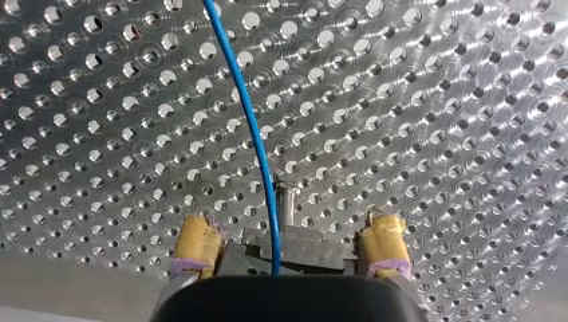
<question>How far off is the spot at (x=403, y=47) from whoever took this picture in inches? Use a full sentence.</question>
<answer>The spot at (x=403, y=47) lies at roughly 8.7 in from the camera.</answer>
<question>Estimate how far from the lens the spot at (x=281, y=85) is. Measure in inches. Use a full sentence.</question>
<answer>The spot at (x=281, y=85) appears at a camera distance of 9.2 in.</answer>
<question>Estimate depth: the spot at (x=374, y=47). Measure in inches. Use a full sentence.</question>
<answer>In camera coordinates, the spot at (x=374, y=47) has a depth of 8.7 in.</answer>
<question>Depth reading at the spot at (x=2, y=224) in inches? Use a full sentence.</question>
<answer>By my estimate, the spot at (x=2, y=224) is 11.4 in from the camera.</answer>
